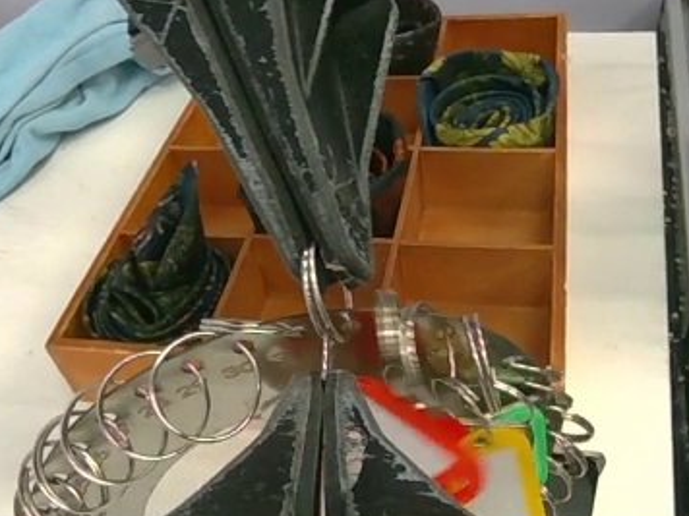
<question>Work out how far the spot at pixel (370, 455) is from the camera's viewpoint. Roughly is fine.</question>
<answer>Close to 10 cm.</answer>
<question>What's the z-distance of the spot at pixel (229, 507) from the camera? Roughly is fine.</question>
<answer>Depth: 8 cm.</answer>
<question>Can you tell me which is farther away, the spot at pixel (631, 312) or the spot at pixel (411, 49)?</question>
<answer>The spot at pixel (411, 49), by depth.</answer>
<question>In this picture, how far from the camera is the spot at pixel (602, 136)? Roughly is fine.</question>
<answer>It's about 53 cm away.</answer>
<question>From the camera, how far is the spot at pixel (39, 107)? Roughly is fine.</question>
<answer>60 cm or so.</answer>
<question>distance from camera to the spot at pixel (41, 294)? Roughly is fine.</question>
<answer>That's 49 cm.</answer>
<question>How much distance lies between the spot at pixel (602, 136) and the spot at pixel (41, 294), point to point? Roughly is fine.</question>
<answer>roughly 39 cm</answer>
